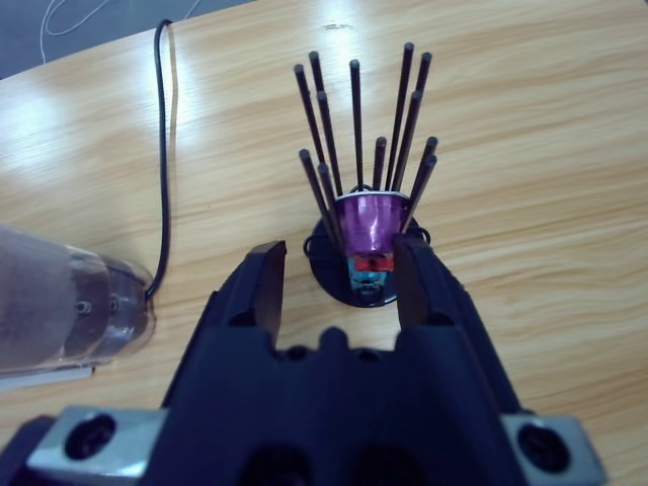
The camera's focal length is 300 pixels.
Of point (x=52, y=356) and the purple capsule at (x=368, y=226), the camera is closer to the purple capsule at (x=368, y=226).
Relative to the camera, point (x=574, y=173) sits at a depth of 29.3cm.
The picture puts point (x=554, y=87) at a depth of 31.7cm.
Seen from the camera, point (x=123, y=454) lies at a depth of 4.5cm.
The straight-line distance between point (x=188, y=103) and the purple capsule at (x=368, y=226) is 34.0cm.
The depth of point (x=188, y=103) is 35.5cm.
